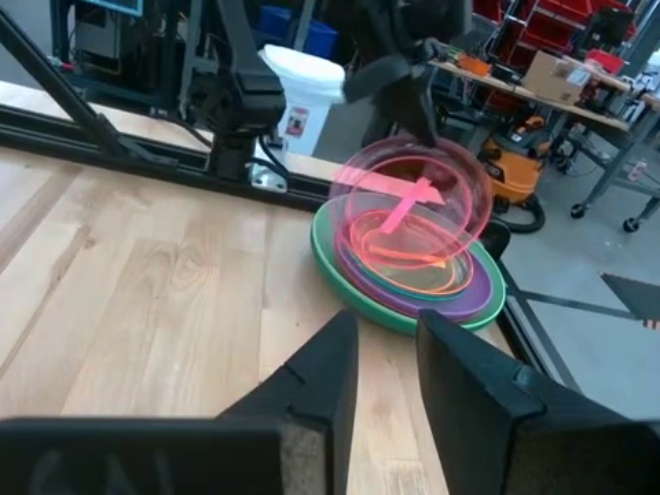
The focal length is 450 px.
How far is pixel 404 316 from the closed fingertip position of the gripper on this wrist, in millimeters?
357

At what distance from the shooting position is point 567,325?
2.180 metres

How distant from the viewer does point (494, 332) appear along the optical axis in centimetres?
54.1

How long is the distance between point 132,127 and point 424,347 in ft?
2.278

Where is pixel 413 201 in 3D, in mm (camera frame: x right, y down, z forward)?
(97, -53, 512)

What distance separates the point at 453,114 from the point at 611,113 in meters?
1.367

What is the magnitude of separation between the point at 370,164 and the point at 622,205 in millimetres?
4372

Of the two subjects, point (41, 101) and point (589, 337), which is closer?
point (41, 101)

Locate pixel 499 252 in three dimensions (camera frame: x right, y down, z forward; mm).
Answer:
(281, 8, 723)

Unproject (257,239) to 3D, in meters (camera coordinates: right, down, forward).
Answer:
(-0.089, -0.009, 0.553)

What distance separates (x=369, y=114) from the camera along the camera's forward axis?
376.2 centimetres

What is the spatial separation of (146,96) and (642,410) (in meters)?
3.041

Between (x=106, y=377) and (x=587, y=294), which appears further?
(x=587, y=294)

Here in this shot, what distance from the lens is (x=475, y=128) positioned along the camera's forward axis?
9.636 feet

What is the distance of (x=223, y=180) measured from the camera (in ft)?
1.992

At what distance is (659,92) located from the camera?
2.939 meters

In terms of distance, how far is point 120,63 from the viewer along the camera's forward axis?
8.535 feet

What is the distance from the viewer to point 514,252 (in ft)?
8.716

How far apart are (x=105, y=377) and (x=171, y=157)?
36.3 centimetres

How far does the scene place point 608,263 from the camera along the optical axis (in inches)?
115.10

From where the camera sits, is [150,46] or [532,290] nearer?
[532,290]

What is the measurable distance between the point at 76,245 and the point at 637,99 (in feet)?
12.140

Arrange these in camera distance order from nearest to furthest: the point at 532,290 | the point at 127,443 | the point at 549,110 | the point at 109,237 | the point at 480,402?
the point at 127,443, the point at 480,402, the point at 109,237, the point at 532,290, the point at 549,110

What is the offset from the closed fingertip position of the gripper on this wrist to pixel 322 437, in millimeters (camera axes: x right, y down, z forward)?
(-14, 3, -57)

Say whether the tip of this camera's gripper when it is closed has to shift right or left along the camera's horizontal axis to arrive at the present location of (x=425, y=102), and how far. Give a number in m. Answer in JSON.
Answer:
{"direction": "right", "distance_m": 0.085}

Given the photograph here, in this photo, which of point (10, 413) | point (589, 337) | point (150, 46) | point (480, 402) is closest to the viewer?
point (480, 402)

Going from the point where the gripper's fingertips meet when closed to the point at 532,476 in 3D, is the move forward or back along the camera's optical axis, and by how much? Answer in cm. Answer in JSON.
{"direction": "back", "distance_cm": 5.6}
